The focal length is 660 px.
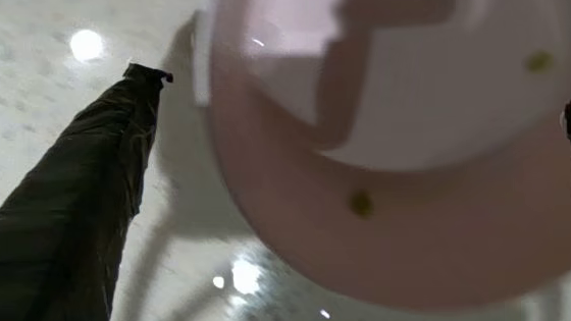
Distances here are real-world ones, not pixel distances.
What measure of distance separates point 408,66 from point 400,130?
0.018m

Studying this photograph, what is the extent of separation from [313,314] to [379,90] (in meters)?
0.072

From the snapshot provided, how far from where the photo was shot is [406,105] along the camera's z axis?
185mm

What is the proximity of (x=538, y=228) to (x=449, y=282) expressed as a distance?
28 millimetres

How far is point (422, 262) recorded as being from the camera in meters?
0.179

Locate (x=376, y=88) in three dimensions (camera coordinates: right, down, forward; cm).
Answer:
(2.5, -2.0, 18.3)

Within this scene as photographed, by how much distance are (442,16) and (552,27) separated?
33 millimetres

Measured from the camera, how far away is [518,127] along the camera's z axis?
189mm

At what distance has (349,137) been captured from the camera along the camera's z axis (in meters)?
0.187

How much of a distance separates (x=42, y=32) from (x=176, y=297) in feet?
0.274

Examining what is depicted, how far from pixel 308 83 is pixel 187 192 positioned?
45mm

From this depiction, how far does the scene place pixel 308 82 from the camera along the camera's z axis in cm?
18.1

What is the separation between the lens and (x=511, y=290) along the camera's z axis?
0.552ft

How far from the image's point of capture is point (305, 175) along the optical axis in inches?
7.22

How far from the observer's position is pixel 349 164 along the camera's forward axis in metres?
0.190

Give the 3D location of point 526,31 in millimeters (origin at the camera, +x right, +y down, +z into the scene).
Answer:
(67, -36, 182)

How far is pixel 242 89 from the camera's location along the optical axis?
175mm

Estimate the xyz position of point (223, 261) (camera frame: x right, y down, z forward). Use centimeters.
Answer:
(-1.8, 2.9, 19.5)
